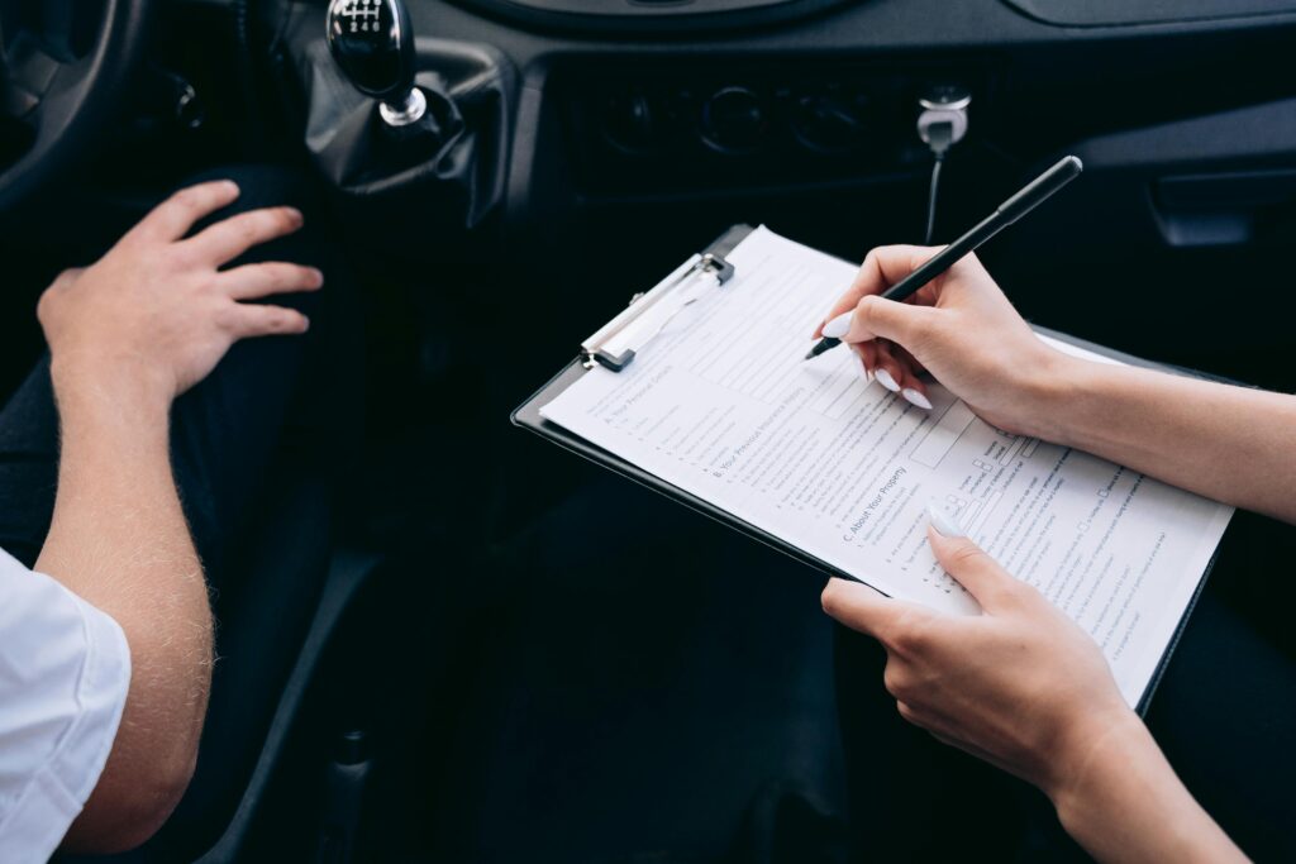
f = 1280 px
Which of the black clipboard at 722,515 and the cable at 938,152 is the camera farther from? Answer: cable
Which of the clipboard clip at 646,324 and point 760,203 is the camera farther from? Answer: point 760,203
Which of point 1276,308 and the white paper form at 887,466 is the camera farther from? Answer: point 1276,308
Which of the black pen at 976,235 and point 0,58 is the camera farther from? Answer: point 0,58
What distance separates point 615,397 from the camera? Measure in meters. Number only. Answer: 0.583
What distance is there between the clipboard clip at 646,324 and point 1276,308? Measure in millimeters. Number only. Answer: 397
